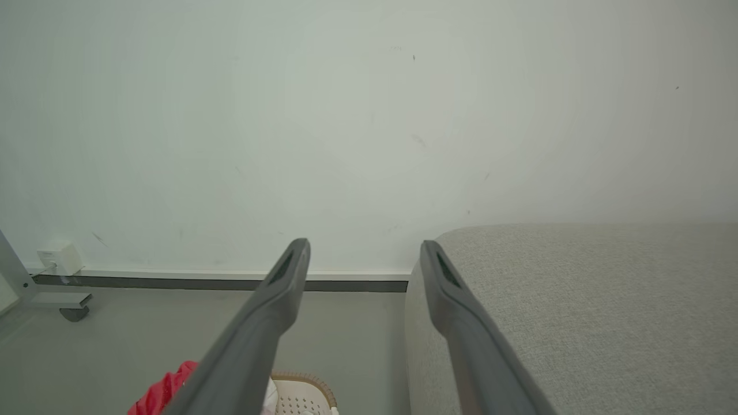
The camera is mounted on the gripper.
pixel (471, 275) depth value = 35 cm
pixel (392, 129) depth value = 61 cm
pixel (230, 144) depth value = 64 cm
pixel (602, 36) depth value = 51 cm
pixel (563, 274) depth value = 32 cm
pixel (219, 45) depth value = 55 cm
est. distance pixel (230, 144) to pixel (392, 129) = 37 cm
